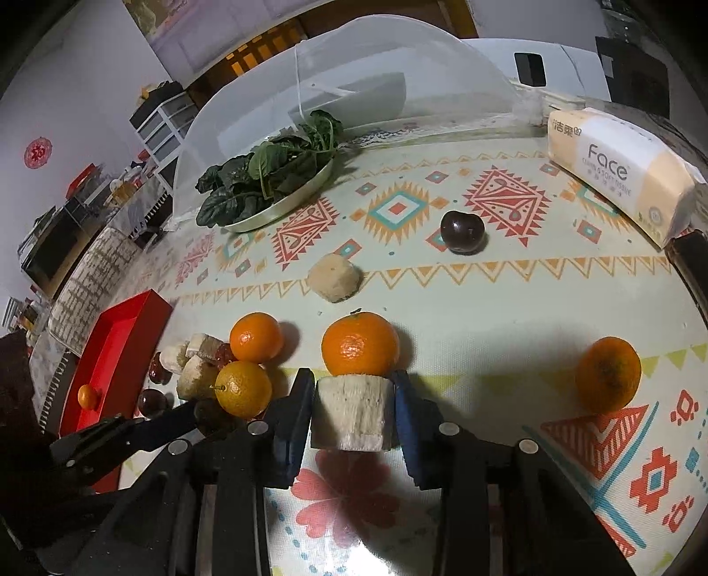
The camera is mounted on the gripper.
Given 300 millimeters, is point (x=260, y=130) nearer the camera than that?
nope
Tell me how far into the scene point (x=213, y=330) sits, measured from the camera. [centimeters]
21.3 centimeters
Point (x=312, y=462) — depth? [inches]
4.7 inches
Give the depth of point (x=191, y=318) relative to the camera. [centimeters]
23.9 centimeters
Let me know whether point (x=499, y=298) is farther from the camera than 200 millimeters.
nope
